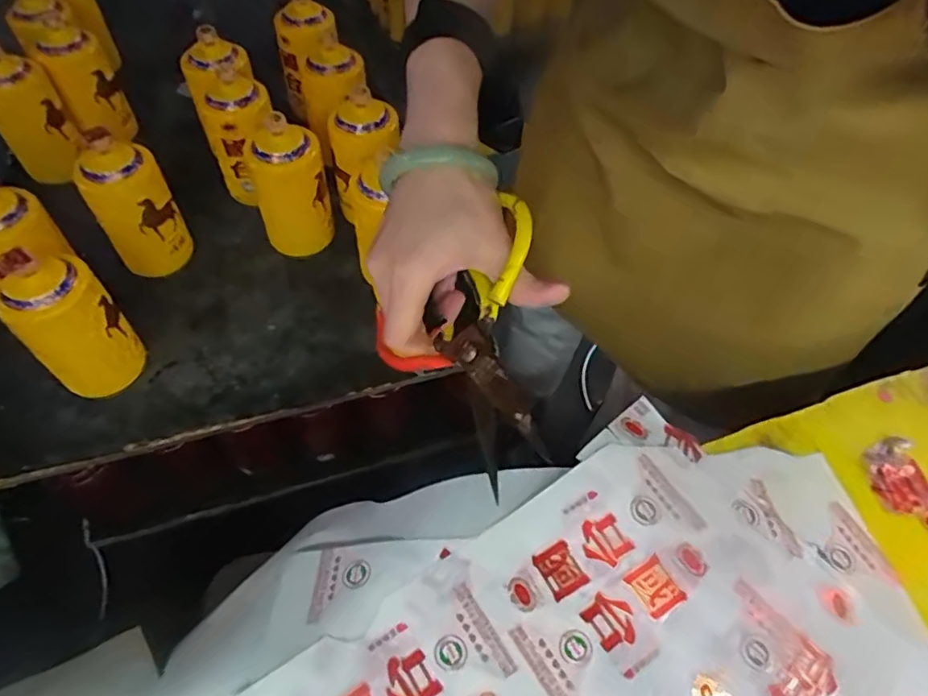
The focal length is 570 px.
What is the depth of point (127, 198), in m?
0.674
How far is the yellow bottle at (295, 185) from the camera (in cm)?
73.3
